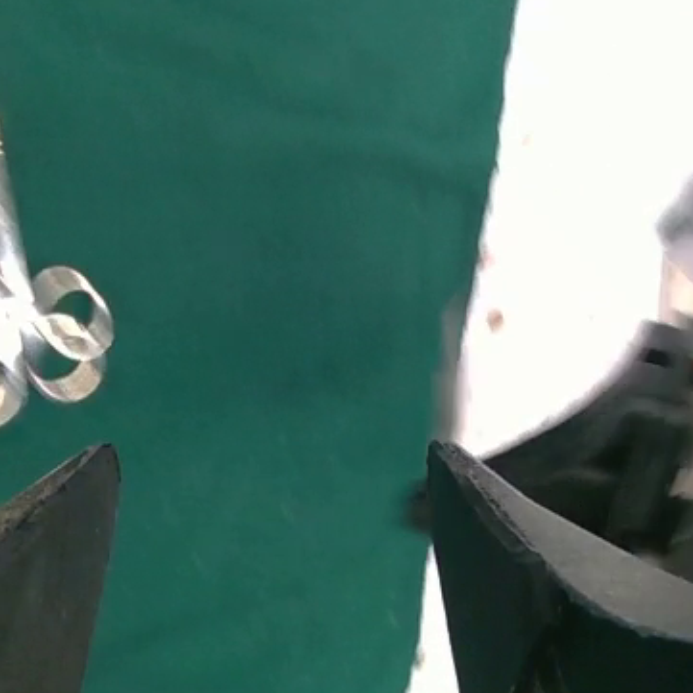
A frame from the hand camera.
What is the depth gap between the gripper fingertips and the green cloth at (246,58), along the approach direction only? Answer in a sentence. Counting only the direction the gripper points, the green cloth at (246,58) is ahead of the jaw tips by 18.9 centimeters.
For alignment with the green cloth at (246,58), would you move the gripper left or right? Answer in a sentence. Compared with the jaws, the green cloth at (246,58) is off to the left.
